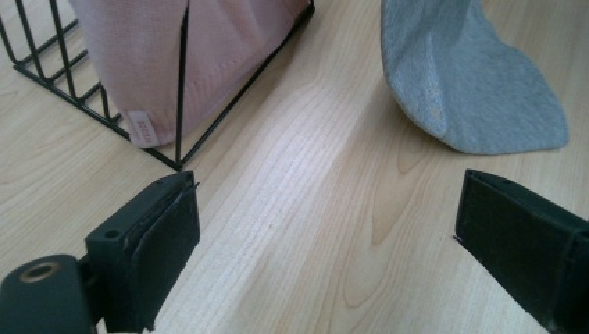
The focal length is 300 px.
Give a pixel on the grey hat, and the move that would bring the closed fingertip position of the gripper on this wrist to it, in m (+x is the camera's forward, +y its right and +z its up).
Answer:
[466, 84], offset (0.135, 0.132, 0.076)

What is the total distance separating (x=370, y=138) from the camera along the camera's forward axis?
227 millimetres

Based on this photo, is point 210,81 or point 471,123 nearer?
point 210,81

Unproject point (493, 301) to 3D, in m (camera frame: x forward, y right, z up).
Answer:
(0.187, 0.124, -0.084)

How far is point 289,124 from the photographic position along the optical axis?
0.746 feet

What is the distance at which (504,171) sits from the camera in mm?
223

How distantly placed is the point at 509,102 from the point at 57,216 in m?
0.344

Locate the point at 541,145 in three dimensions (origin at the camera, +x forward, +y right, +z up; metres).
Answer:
(0.233, 0.192, 0.017)

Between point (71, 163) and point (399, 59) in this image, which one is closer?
point (399, 59)

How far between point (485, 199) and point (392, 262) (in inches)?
4.79

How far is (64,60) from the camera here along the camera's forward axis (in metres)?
0.196

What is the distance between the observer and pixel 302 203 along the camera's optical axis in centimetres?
20.4

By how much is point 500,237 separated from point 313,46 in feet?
0.725

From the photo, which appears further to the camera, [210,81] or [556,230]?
[210,81]

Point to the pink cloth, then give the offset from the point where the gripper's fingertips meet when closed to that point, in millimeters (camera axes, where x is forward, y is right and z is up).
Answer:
(167,56), offset (31, -71, 61)

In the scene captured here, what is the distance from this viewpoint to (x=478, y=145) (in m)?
0.229

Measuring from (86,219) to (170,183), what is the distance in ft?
0.482

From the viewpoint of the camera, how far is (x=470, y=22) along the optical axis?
0.274 metres

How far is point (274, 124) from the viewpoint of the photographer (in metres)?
0.227
